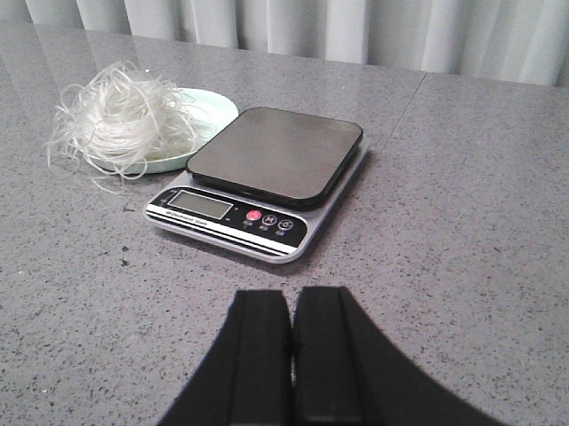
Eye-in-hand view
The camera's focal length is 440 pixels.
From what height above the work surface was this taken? around 26 cm
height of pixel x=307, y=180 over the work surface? around 4 cm
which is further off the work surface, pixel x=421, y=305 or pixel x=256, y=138 pixel x=256, y=138
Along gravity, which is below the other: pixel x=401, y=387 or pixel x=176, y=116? pixel x=176, y=116
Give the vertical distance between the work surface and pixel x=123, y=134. around 5 cm
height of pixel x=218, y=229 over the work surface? around 2 cm
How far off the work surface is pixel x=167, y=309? around 0 cm
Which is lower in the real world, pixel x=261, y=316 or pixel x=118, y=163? pixel x=118, y=163
